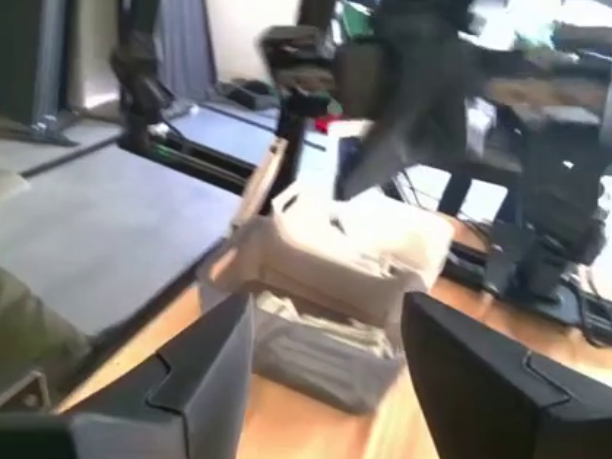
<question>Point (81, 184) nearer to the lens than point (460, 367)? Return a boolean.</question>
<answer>False</answer>
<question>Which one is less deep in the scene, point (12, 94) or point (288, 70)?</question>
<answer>Point (288, 70)</answer>
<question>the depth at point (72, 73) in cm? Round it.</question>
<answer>~282 centimeters</answer>
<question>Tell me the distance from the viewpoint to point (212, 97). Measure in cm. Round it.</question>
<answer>~369 centimeters</answer>
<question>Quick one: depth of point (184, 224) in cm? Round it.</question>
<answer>~217 centimeters</answer>
